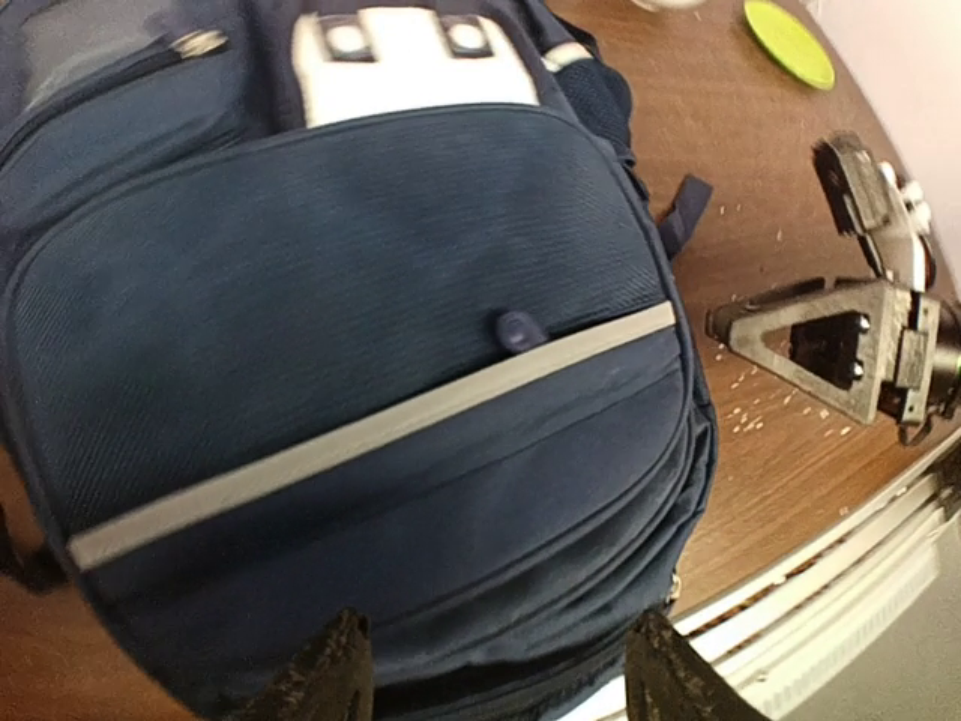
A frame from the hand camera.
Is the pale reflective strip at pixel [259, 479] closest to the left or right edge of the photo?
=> left
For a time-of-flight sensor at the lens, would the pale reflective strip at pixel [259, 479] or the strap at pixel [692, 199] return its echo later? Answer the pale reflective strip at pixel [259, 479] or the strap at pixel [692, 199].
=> the strap
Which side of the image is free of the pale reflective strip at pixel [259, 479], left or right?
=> right
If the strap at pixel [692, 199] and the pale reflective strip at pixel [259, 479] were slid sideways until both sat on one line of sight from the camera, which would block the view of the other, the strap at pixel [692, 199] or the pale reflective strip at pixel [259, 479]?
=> the pale reflective strip
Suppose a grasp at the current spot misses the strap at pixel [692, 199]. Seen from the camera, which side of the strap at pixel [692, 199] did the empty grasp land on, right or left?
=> left
